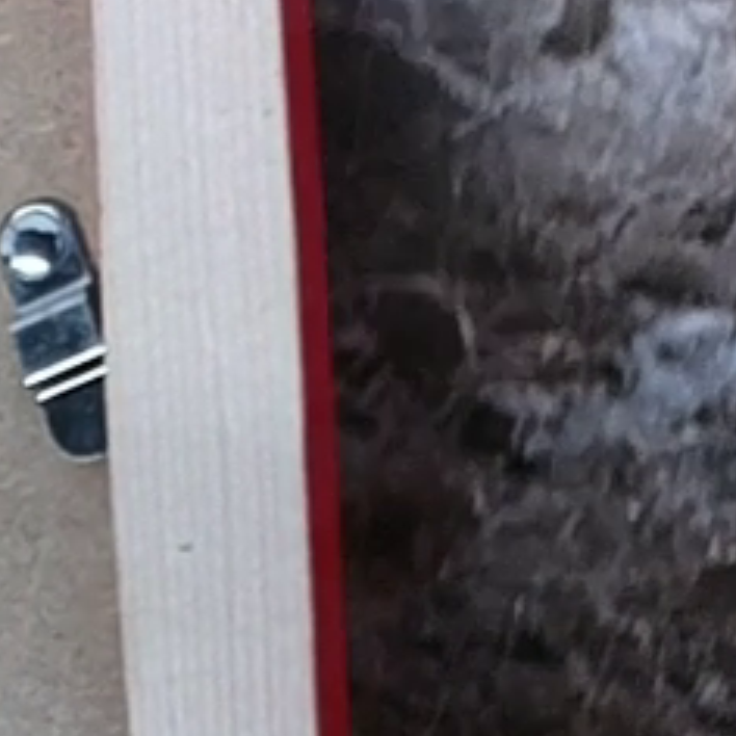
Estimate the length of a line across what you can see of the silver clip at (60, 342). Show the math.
Physical span ≈ 2.4 cm
Endpoints: (33, 200), (83, 461)
Span in pixels = √((83 − 33)² + (461 − 200)²) = 266 px
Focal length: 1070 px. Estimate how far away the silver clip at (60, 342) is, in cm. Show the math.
Distance from the camera = focal length × physical span ÷ span in pixels = 1070 × 2.4 ÷ 266 = 9.7 cm
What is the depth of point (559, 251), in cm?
9.4
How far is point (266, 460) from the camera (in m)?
0.08
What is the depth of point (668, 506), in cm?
9.4
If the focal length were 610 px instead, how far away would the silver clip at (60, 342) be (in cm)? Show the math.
Distance from the camera = focal length × physical span ÷ span in pixels = 610 × 2.4 ÷ 266 = 5.5 cm
